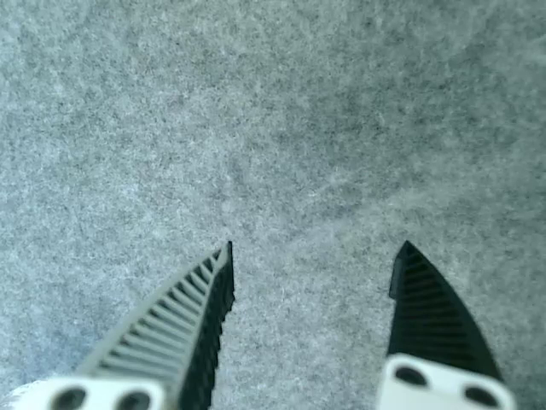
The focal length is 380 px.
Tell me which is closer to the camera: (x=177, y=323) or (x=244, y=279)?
(x=177, y=323)

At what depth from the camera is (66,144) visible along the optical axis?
188 mm

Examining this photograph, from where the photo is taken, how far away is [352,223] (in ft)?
0.581

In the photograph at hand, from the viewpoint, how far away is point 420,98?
0.159 metres

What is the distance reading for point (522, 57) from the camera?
150 mm

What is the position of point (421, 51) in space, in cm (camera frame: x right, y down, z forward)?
(6.0, -6.2, 15.5)

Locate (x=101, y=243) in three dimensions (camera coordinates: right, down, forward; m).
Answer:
(-0.088, 0.019, 0.199)

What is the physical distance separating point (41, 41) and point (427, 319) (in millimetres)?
193

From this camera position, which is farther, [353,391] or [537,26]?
[353,391]

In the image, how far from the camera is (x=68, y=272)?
0.678ft

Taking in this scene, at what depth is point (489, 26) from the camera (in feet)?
0.488

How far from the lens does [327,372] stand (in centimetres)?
19.9

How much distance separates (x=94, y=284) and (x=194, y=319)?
0.136m

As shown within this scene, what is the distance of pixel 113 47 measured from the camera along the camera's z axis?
0.171m

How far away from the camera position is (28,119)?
0.187 meters

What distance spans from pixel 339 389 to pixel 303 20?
0.582 feet

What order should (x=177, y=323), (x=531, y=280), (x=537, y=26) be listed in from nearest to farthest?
(x=177, y=323)
(x=537, y=26)
(x=531, y=280)

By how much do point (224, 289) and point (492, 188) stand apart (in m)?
0.123

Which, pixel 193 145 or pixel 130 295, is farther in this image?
pixel 130 295

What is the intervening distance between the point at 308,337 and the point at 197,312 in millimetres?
113

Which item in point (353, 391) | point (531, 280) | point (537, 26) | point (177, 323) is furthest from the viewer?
point (353, 391)

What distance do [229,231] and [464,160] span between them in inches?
4.29

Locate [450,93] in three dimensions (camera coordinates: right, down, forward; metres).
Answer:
(0.073, -0.046, 0.157)
